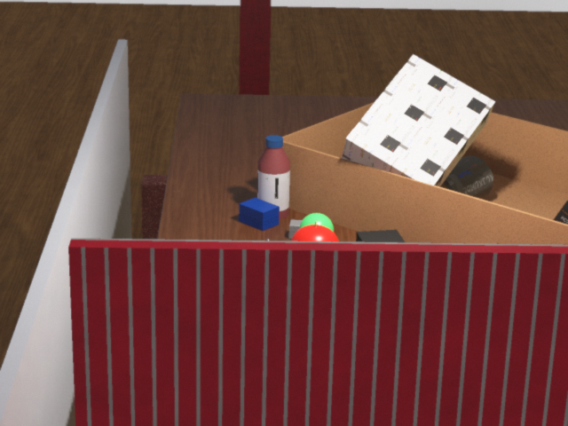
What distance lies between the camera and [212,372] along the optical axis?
48.50 inches

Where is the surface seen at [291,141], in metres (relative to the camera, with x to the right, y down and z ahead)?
(0.013, -0.127, 2.367)

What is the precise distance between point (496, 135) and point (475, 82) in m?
3.106

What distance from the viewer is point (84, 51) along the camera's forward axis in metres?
5.862

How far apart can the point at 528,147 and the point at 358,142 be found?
16.91 inches

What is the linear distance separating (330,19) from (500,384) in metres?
5.367

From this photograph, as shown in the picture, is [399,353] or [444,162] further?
[444,162]

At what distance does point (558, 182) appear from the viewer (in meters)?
2.454

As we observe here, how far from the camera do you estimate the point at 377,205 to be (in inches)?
87.78

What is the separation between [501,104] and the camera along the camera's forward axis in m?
2.956

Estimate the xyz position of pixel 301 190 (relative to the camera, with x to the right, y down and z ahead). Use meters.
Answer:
(0.030, -0.040, 2.330)

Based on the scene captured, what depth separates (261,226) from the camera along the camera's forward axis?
2262 mm

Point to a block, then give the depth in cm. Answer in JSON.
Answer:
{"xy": [258, 214], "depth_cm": 225.8}

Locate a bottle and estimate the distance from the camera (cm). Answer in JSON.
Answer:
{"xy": [274, 175], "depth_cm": 228.1}

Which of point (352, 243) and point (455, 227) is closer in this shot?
point (352, 243)

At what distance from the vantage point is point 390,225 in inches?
87.59

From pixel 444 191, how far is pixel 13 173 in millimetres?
2595

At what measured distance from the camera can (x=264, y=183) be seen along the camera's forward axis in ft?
7.520

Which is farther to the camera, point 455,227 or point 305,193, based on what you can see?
point 305,193
